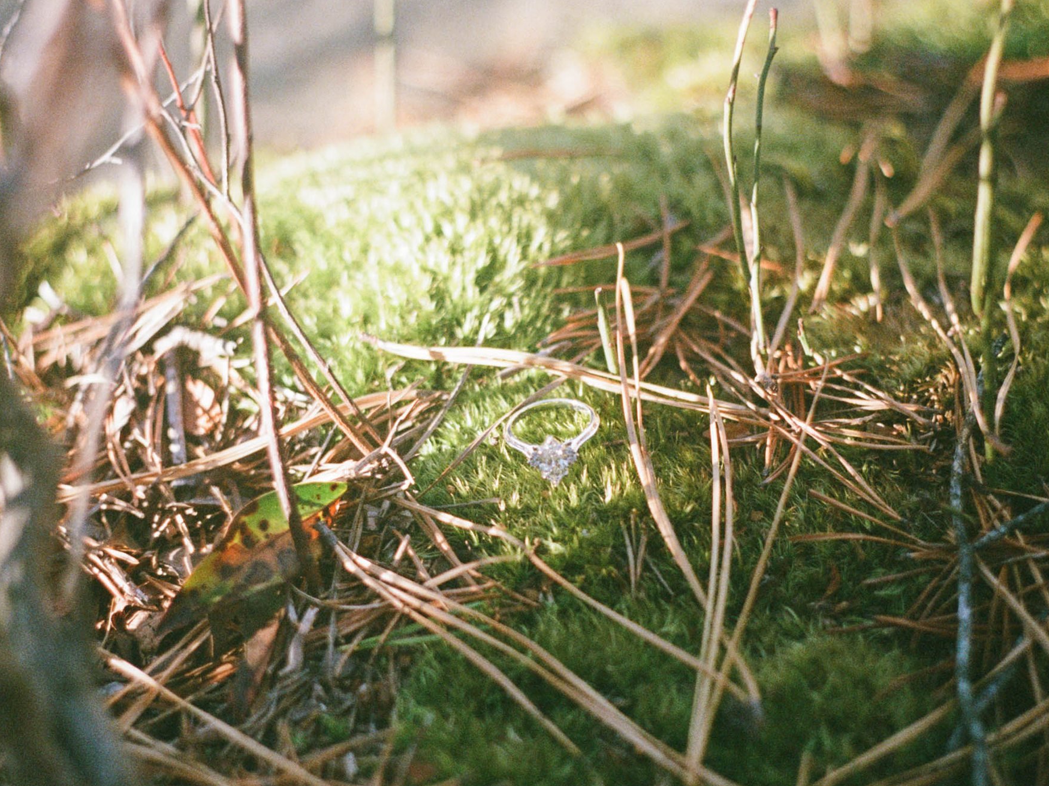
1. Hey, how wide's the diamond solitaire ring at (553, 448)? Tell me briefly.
0.019m or so.
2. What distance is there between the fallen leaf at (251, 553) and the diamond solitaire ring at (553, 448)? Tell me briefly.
About 0.070m apart.
